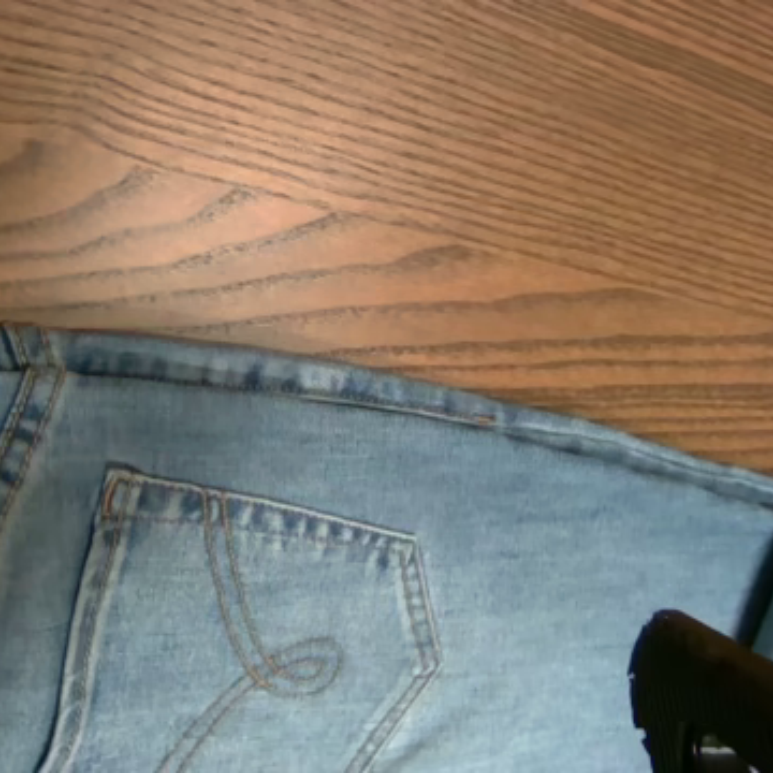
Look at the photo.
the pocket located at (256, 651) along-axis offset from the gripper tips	11.3 centimeters
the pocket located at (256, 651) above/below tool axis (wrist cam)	12.3 centimeters down
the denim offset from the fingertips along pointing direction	12.8 centimeters
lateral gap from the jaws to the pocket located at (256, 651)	1.9 centimeters to the left
